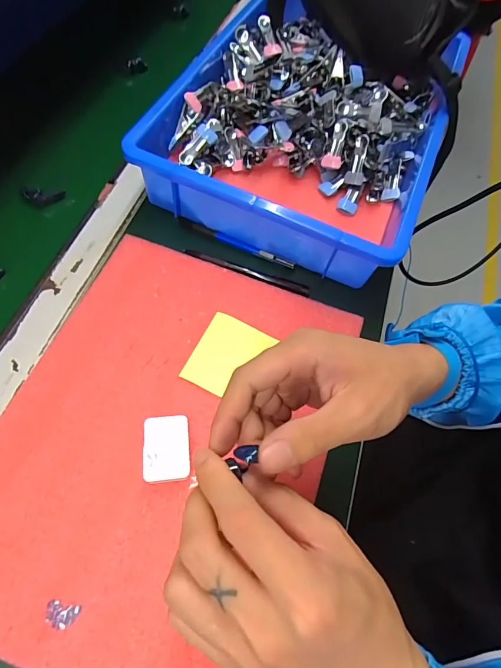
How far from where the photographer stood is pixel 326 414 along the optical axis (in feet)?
0.68

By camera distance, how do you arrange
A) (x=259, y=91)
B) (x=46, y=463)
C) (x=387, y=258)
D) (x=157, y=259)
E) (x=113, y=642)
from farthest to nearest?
(x=259, y=91) → (x=157, y=259) → (x=387, y=258) → (x=46, y=463) → (x=113, y=642)

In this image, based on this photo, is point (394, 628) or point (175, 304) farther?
point (175, 304)

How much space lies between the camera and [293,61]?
0.45 m

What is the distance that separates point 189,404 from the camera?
0.34m

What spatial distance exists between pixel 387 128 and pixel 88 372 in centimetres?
42.7

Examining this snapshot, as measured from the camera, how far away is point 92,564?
11.03 inches

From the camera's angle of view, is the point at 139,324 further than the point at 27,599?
Yes

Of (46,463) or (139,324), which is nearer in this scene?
(46,463)

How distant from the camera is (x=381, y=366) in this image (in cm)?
22.6

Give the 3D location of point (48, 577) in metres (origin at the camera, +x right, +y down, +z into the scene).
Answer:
(-0.144, 0.173, 0.273)

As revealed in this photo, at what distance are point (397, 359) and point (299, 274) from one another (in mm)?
203

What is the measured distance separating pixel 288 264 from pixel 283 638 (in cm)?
33.1

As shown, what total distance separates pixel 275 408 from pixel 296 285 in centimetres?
18.5

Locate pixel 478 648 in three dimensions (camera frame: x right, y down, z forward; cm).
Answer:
(14.7, 20.2, 24.8)

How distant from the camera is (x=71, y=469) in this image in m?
0.31

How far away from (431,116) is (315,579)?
1.675 feet

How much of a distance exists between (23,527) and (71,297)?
0.20 meters

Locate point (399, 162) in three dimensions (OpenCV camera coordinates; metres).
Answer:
(0.173, -0.199, 0.446)

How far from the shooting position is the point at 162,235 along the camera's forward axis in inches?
16.64

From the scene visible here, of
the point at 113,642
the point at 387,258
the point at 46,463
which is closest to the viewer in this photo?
the point at 113,642

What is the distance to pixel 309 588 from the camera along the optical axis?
160 millimetres

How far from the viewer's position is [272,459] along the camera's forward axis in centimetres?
19.7
